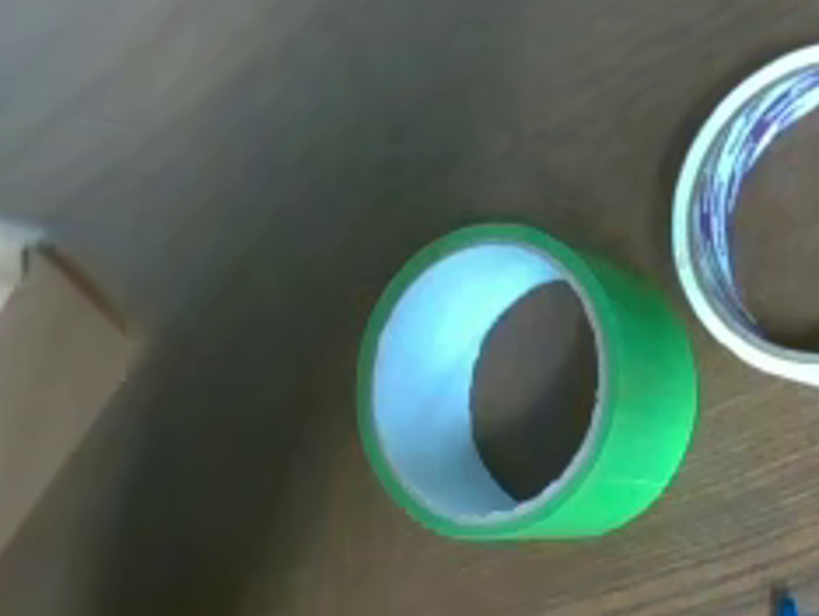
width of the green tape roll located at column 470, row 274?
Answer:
9.9 cm
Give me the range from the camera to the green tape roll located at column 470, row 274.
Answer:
34.3 cm
